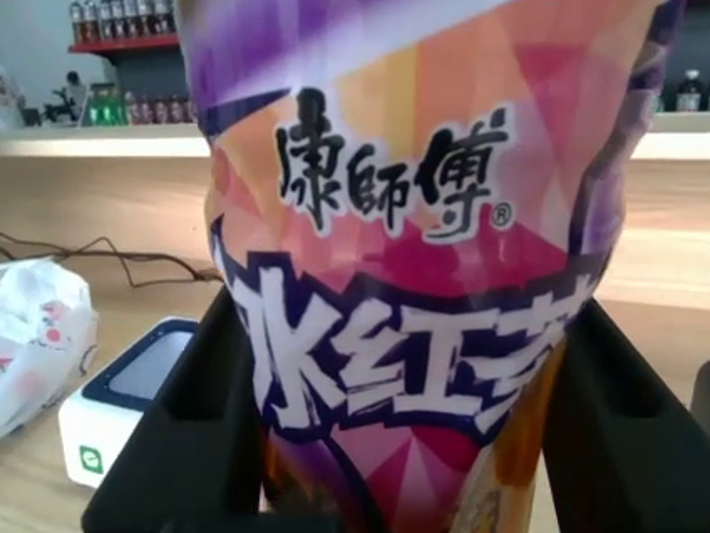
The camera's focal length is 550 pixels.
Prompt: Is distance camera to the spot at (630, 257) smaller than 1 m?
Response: yes

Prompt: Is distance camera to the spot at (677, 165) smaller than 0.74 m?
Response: yes

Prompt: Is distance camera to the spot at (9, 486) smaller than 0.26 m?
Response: no

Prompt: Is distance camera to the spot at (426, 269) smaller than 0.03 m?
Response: no

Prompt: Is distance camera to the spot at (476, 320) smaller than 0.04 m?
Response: no

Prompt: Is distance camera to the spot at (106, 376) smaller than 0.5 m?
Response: yes

